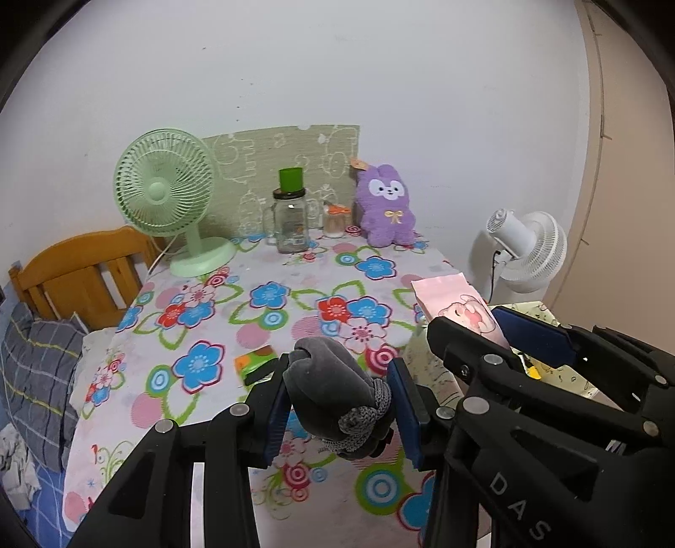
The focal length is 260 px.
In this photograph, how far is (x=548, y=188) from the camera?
73.8cm

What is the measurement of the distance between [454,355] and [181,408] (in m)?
0.320

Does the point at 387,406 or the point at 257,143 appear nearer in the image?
the point at 387,406

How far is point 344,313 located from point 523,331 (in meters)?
0.316

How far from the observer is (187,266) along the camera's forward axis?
1.656 ft

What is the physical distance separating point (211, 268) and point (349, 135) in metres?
0.466

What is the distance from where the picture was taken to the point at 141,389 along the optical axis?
0.887 ft

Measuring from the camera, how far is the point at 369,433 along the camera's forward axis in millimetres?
93

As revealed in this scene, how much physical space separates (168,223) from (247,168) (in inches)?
10.44

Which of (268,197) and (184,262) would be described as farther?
(268,197)

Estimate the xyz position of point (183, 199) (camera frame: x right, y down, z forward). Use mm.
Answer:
(-278, -170, 379)

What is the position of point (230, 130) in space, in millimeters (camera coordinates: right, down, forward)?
(-268, -400, 498)

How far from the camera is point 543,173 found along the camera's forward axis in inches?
27.39

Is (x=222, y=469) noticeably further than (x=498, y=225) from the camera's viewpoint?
No

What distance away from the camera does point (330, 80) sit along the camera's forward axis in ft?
1.546

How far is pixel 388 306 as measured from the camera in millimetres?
424

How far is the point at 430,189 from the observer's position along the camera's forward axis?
694 millimetres

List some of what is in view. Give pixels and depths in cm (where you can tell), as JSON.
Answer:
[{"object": "green lid", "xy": [291, 180], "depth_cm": 48.9}, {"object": "wooden chair", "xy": [85, 270]}, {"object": "floral table", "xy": [270, 295], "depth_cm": 44.8}, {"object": "small jar", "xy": [336, 219], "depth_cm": 61.2}, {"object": "green desk fan", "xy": [169, 202], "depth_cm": 36.9}, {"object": "green-orange packet", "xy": [253, 363], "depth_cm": 29.9}]
